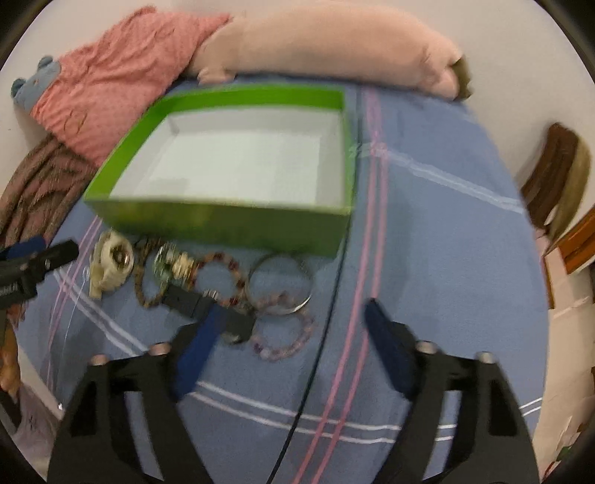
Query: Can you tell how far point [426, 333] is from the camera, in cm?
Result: 17.3 cm
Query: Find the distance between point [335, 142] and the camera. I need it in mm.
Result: 295 mm
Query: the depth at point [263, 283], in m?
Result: 0.201 m
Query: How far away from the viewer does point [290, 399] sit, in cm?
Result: 15.1 cm
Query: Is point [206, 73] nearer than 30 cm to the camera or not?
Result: no
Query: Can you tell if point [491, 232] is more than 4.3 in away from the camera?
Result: yes
